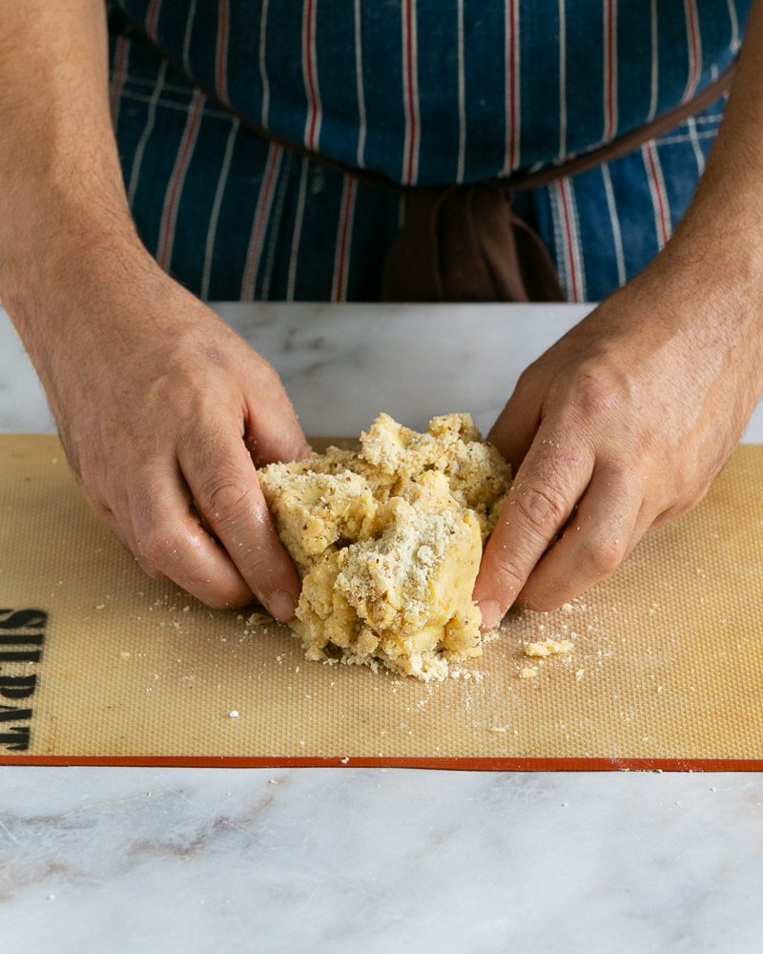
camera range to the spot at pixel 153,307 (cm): 90
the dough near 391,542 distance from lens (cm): 85
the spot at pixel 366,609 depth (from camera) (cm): 84
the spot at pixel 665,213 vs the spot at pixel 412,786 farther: spot at pixel 665,213
